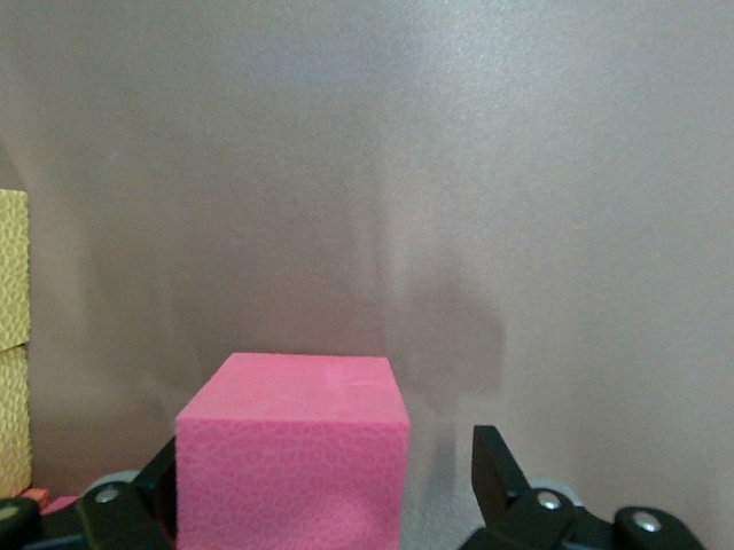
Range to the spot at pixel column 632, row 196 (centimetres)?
16.3
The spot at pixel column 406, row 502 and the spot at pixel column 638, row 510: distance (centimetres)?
9.9
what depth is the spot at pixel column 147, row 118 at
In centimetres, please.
16.5
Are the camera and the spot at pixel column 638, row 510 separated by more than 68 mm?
Yes
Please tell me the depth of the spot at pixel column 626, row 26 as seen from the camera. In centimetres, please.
15.7
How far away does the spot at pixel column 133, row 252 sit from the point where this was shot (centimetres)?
17.0
